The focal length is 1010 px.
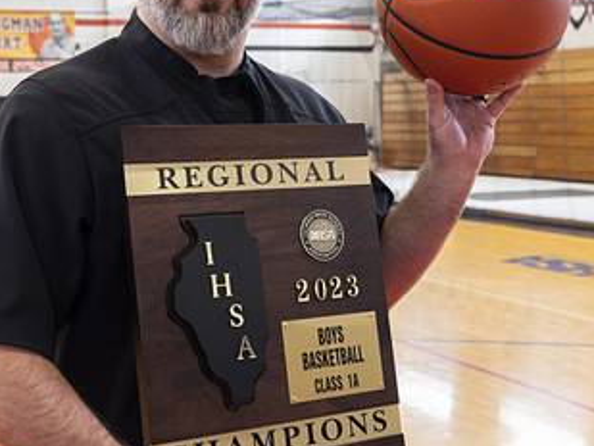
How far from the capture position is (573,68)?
1541 cm

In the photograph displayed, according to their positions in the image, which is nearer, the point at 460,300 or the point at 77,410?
the point at 77,410

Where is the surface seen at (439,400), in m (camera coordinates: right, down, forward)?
(0.62, 0.78, 4.58)

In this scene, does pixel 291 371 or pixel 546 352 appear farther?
pixel 546 352

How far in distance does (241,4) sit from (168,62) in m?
0.13

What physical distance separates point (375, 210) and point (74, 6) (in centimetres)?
1815

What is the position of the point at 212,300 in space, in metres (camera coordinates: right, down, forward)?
(-0.10, 0.09, 1.21)

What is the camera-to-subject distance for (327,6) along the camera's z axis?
1921 centimetres

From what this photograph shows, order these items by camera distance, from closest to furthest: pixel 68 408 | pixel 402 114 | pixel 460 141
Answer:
pixel 68 408, pixel 460 141, pixel 402 114

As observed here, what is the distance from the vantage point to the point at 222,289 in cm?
122

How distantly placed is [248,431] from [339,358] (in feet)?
0.56

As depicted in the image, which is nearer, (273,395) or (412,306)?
(273,395)

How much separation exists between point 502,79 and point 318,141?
1.88 ft

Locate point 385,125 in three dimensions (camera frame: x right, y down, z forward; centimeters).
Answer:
(127, -141, 1475)

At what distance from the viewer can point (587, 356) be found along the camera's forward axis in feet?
17.5

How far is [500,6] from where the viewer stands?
1.89 meters

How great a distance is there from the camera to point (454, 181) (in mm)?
1602

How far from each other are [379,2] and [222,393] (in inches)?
44.9

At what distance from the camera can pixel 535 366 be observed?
5149 mm

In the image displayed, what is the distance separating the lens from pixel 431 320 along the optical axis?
623 centimetres

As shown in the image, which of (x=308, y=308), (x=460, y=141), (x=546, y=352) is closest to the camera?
(x=308, y=308)

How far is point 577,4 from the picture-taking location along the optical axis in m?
15.1

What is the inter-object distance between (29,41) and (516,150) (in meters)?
9.01
